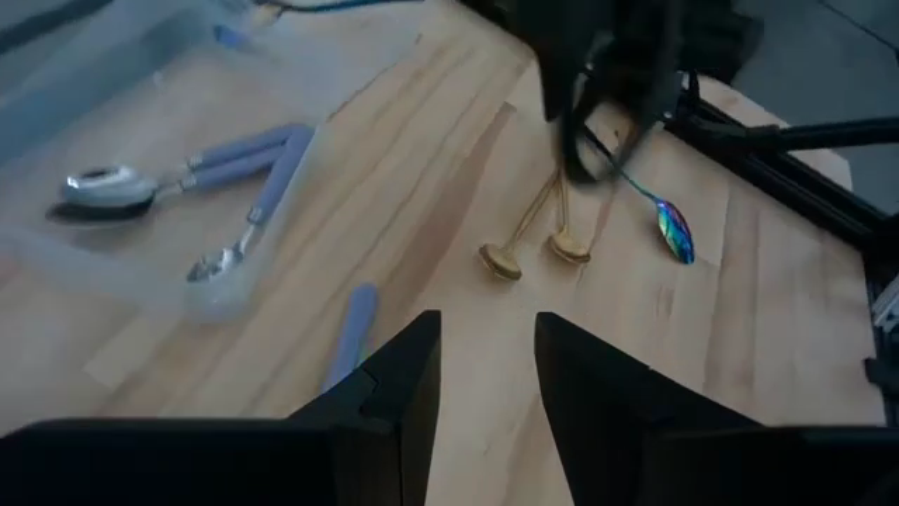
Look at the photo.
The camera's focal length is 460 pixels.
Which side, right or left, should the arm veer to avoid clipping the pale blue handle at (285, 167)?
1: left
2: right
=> 2
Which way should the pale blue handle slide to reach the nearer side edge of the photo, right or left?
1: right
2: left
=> 2
